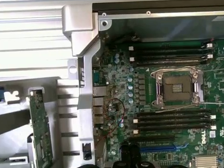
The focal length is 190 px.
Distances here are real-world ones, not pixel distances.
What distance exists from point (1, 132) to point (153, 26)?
0.893ft

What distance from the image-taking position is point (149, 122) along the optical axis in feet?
1.152

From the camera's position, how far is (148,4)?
0.213 m

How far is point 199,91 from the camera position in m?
0.348

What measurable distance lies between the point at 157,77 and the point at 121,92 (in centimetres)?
7.4

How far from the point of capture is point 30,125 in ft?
1.216

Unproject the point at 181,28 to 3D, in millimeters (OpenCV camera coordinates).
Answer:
(102, -82, 274)

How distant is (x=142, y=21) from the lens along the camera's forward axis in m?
0.232

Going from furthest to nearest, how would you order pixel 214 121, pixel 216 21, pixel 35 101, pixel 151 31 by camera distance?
1. pixel 214 121
2. pixel 35 101
3. pixel 151 31
4. pixel 216 21

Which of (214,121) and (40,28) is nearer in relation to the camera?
(214,121)

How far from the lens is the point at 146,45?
0.360 m

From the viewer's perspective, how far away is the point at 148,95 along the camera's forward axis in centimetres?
35.7

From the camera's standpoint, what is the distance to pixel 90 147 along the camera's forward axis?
207 mm

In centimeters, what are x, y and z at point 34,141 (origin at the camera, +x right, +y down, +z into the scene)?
(-12.5, 9.2, 29.2)

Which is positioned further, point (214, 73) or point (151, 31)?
point (214, 73)

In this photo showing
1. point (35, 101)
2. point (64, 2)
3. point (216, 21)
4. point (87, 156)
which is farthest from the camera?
point (64, 2)

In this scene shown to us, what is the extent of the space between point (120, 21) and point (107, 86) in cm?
15.8

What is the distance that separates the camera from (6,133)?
1.206ft

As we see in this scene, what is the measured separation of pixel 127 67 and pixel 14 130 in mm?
259

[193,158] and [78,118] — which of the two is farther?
[193,158]

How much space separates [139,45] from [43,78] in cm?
20.3

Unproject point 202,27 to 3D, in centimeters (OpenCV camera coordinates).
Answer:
(13.4, -8.3, 27.2)

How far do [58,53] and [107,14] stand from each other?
7.78 inches
